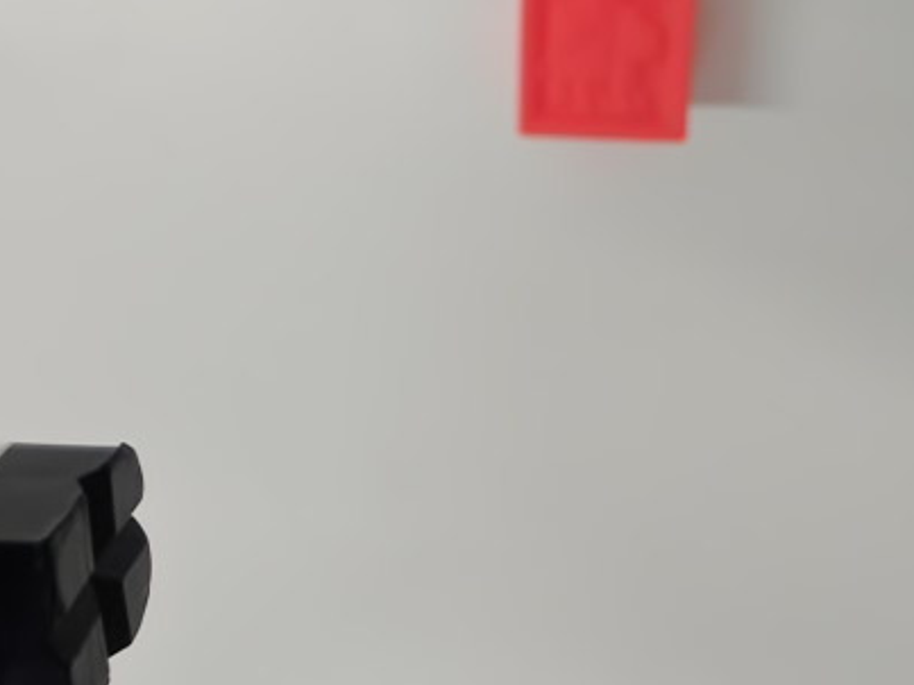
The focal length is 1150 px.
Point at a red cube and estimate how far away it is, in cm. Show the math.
Pixel: (606, 12)
Endpoints: (522, 42), (692, 47)
Size in pixels = √((692 - 522)² + (47 - 42)²) = 170 px
True size ≈ 5.3 cm
Depth = focal length × true size / size in pixels = 1150 × 5.3 / 170 = 35.9 cm
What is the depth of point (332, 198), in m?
0.42
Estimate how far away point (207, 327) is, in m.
0.44
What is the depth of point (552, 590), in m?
0.47
